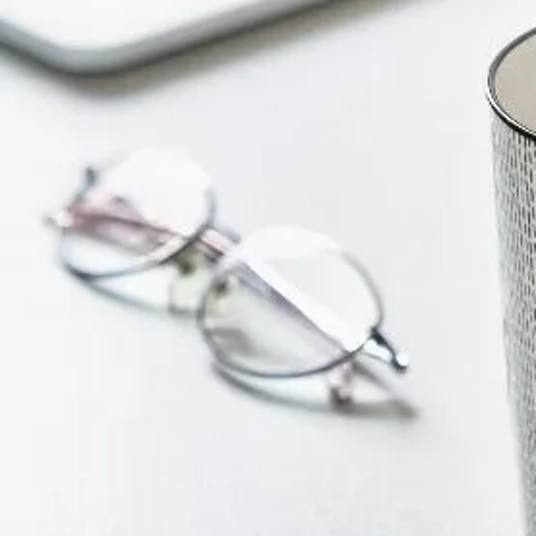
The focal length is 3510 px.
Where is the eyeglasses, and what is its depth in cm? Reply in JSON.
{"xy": [242, 273], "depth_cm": 106.9}
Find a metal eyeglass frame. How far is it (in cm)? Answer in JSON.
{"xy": [225, 269], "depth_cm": 106.7}
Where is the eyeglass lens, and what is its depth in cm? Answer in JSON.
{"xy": [136, 215], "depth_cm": 110.1}
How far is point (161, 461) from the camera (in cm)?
98.8
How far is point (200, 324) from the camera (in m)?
1.054
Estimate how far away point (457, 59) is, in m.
1.216
